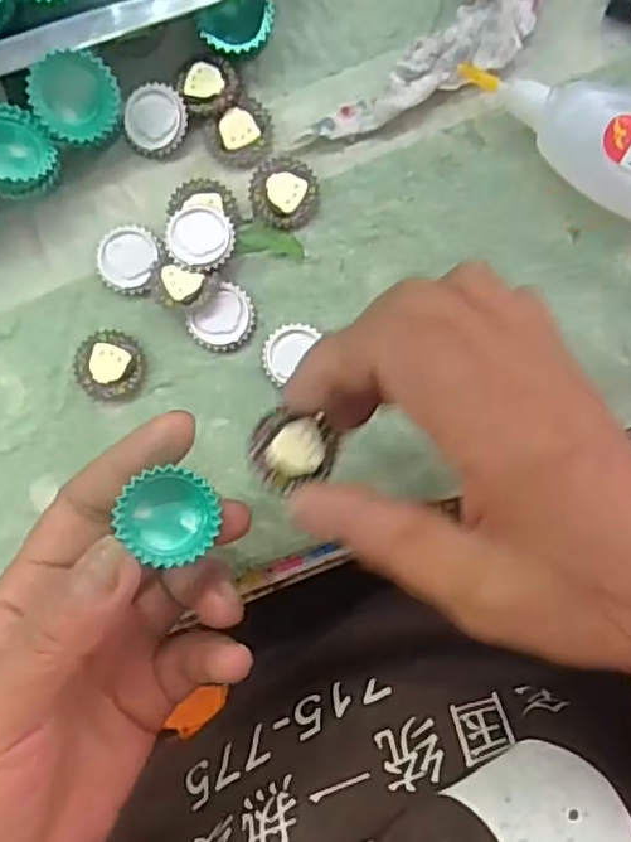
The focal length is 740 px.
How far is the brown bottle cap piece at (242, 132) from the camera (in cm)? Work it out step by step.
Edges: (243, 96), (243, 168)
Real size ≈ 3.0 cm
Apparent size = 168 − 96 = 72 px
Depth = focal length × real size ÷ apparent size = 740 × 3.0 ÷ 72 = 30.8 cm
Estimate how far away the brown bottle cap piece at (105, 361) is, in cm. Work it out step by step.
Edges: (73, 365), (145, 365)
Real size ≈ 3.0 cm
Apparent size = 145 − 73 = 72 px
Depth = focal length × real size ÷ apparent size = 740 × 3.0 ÷ 72 = 30.8 cm
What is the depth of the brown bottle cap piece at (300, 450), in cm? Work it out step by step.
Edges: (248, 450), (338, 450)
Real size ≈ 2.8 cm
Apparent size = 338 − 248 = 90 px
Depth = focal length × real size ÷ apparent size = 740 × 2.8 ÷ 90 = 23.0 cm
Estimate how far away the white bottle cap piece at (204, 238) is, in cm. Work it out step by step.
Edges: (163, 238), (235, 238)
Real size ≈ 2.9 cm
Apparent size = 235 − 163 = 72 px
Depth = focal length × real size ÷ apparent size = 740 × 2.9 ÷ 72 = 29.8 cm
